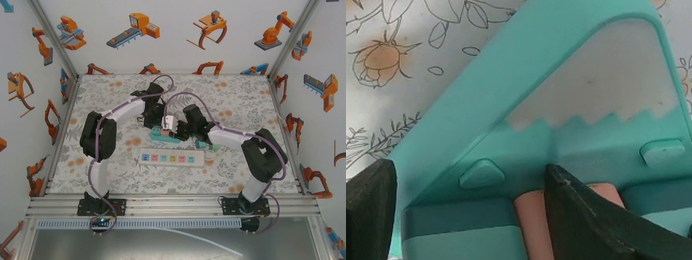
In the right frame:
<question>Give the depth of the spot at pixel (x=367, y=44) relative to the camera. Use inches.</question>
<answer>5.7</answer>
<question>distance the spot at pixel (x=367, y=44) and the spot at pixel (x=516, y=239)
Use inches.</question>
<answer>3.3</answer>
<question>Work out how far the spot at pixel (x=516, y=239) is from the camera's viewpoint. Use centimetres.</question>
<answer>13.8</answer>
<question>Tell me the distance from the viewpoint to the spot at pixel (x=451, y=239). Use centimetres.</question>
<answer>13.3</answer>
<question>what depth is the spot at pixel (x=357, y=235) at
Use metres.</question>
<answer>0.097</answer>
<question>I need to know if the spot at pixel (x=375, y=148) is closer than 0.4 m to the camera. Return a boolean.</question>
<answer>true</answer>
